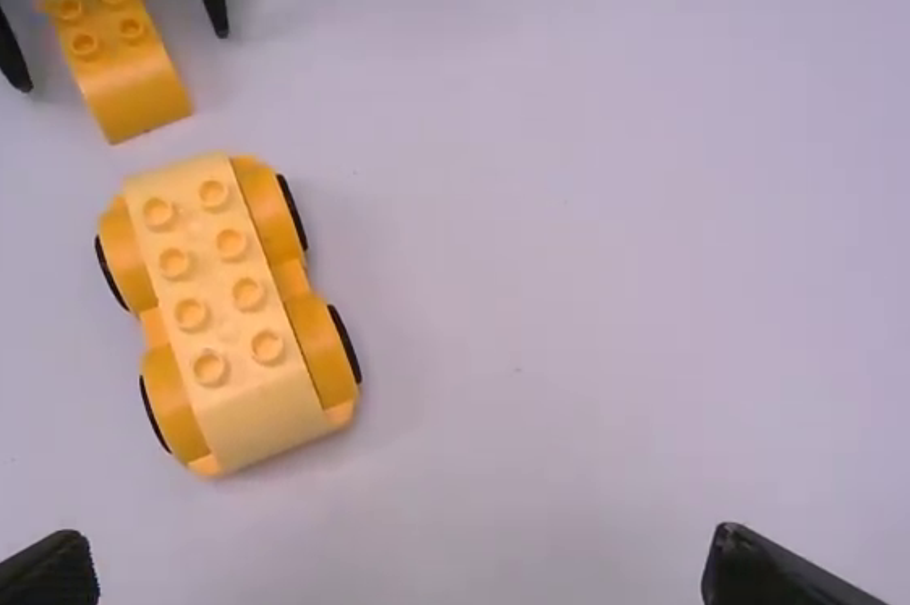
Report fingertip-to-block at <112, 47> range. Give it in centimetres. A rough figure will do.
Roughly 20 centimeters
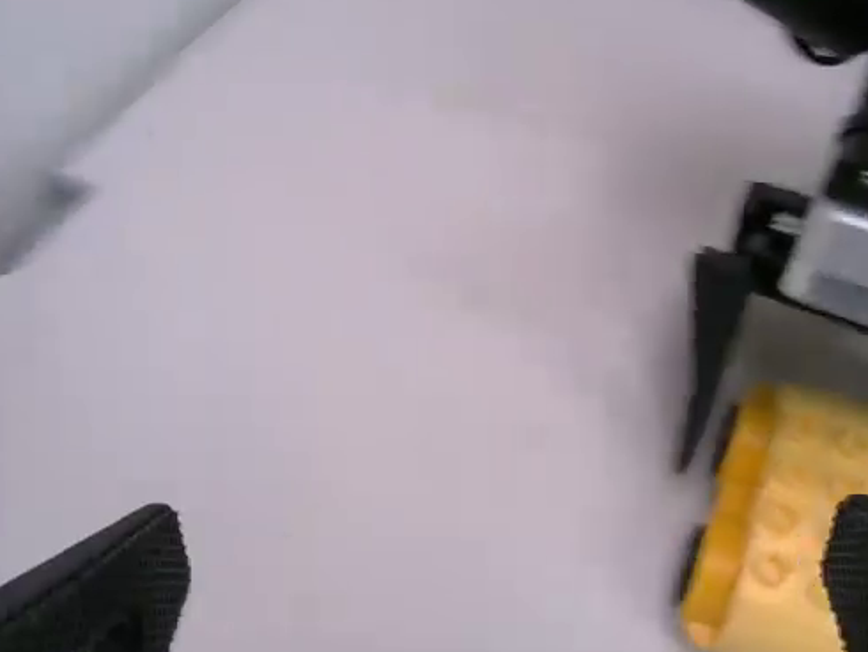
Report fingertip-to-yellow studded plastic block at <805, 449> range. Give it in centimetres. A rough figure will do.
Roughly 16 centimeters
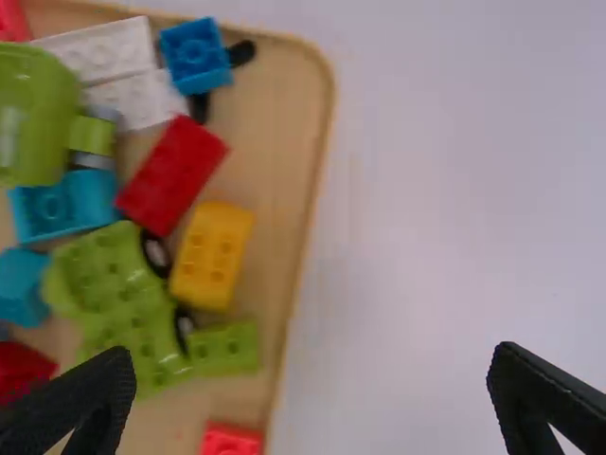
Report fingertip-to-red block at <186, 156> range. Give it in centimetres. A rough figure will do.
Roughly 15 centimeters
